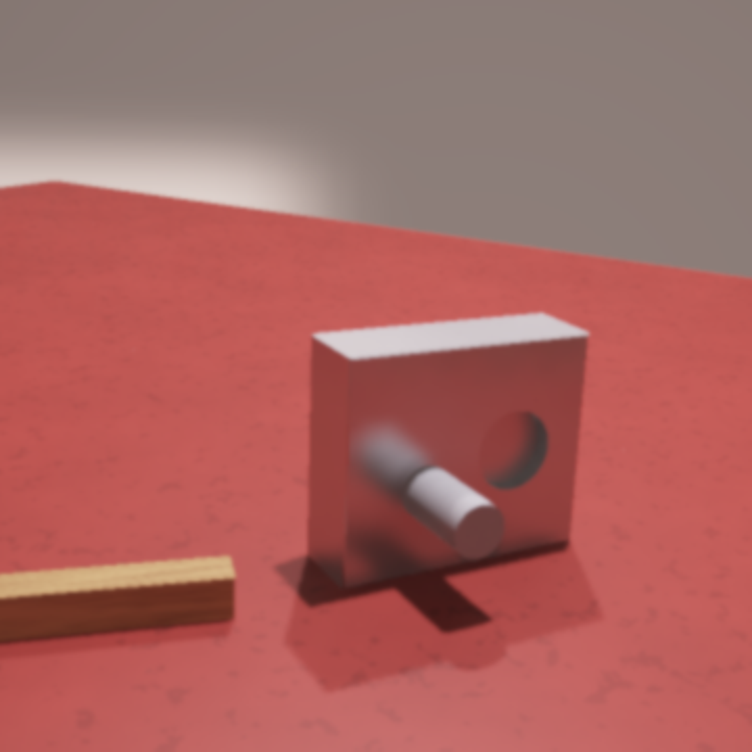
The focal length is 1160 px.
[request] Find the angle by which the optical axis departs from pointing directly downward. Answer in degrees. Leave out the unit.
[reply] 73
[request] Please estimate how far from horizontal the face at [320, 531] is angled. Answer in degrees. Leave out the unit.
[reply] 90
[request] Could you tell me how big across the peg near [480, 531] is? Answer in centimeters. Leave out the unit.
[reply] 1.7
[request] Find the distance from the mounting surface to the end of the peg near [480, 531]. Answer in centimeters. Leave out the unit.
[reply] 3.3
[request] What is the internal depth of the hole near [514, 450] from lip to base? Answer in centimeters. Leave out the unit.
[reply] 0.7
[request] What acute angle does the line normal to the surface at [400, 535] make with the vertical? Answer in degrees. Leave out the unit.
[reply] 90
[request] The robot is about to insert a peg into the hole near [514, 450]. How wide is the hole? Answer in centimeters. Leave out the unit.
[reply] 2.7
